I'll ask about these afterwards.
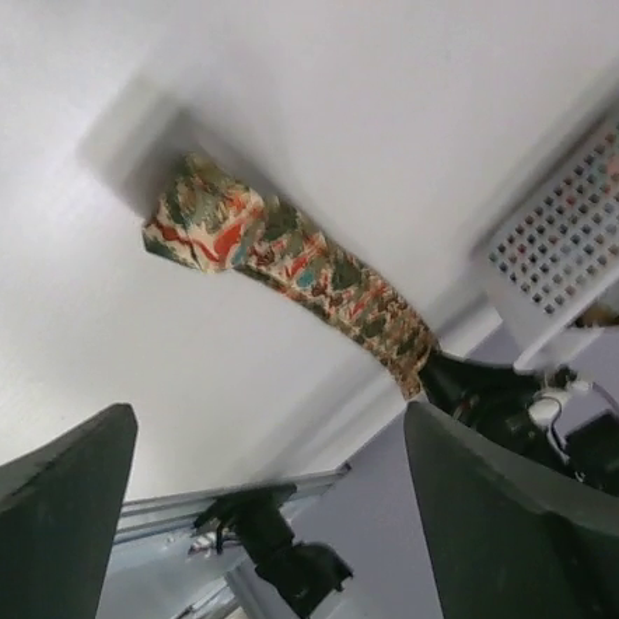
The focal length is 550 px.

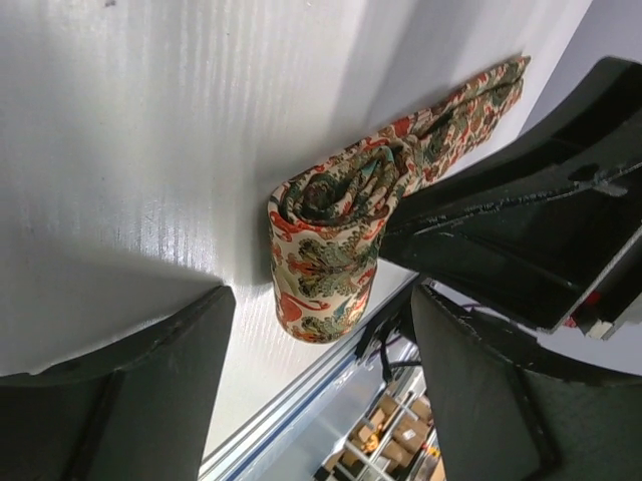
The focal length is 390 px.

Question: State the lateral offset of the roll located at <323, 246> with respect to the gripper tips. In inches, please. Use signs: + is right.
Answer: 0.1

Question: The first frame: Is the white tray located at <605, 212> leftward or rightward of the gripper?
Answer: right

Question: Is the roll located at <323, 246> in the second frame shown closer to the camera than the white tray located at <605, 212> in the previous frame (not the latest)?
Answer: yes

